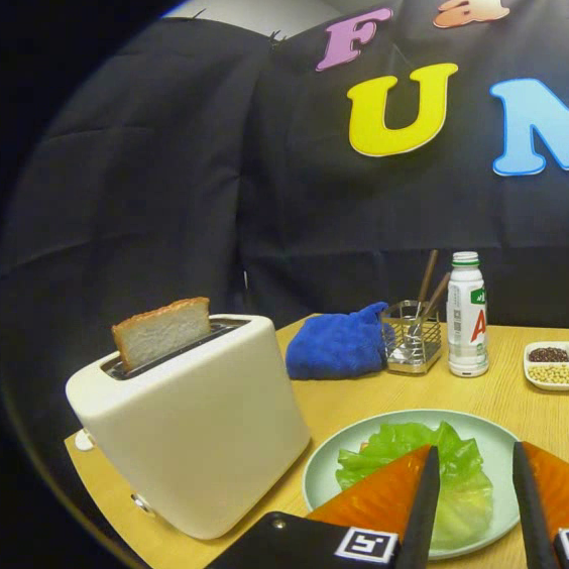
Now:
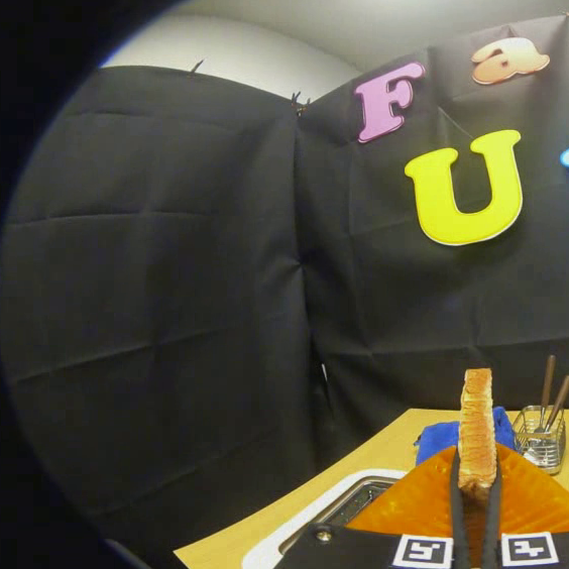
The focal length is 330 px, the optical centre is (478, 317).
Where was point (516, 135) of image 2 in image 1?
[453, 68]
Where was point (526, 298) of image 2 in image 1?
[430, 209]
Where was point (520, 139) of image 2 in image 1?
[456, 71]
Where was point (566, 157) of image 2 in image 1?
[496, 89]
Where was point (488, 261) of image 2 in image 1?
[404, 174]
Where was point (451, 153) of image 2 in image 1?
[391, 80]
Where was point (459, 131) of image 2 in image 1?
[405, 63]
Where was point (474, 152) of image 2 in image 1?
[412, 80]
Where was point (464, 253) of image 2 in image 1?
[383, 165]
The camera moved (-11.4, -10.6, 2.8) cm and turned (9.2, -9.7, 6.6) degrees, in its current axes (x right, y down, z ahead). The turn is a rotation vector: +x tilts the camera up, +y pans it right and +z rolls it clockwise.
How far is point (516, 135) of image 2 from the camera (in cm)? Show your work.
In image 1: (453, 68)
Lens distortion: too large to triangulate
Depth ≈ 68.3 cm
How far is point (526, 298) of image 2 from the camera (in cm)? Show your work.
In image 1: (430, 209)
Lens distortion: too large to triangulate
Depth ≈ 72.7 cm
